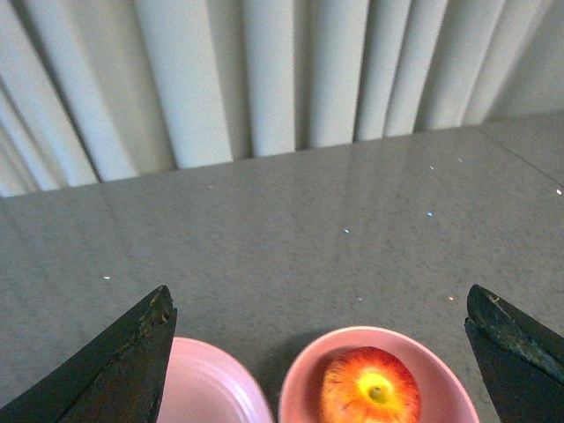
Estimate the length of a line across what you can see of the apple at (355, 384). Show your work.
True size ≈ 6.6 cm
Edge pixels: (322, 384), (416, 384)
Size in the image = 416 − 322 = 94 px
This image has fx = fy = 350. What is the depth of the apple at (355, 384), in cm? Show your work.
Depth = focal length × true size ÷ size in the image = 350 × 6.6 ÷ 94 = 24.6 cm
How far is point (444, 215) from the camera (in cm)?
49.3
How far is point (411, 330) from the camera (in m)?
0.352
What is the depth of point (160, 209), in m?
0.507
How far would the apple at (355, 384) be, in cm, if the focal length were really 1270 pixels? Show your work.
Depth = focal length × true size ÷ size in the image = 1270 × 6.6 ÷ 94 = 89.2 cm
